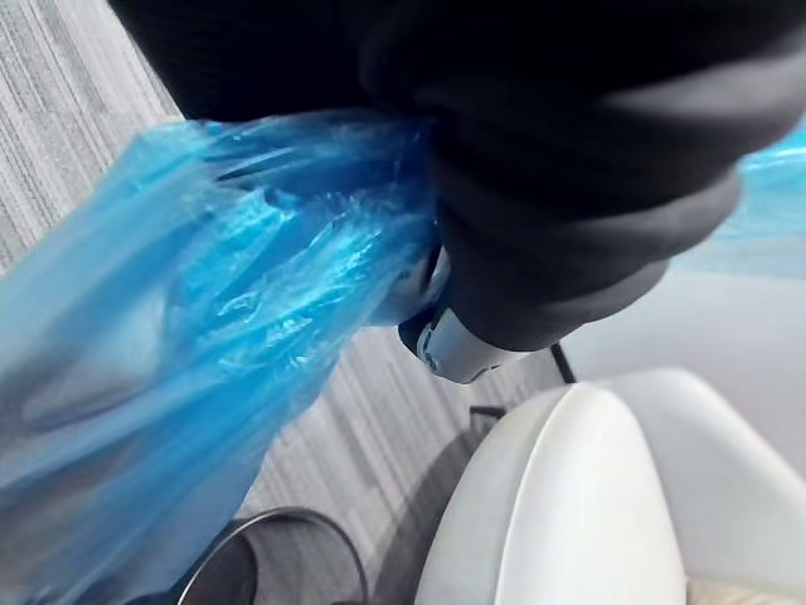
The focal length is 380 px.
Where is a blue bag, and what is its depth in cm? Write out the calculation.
Position in the image: (183, 372)
Edge pixels: (58, 228), (282, 425)
Span in the image = √((282 − 58)² + (425 − 228)²) = 298 px
True span ≈ 7.3 cm
Distance from the camera = focal length × true span / span in the image = 380 × 7.3 / 298 = 9.3 cm
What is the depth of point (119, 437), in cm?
8.1
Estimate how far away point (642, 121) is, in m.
0.056
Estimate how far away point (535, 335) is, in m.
0.085
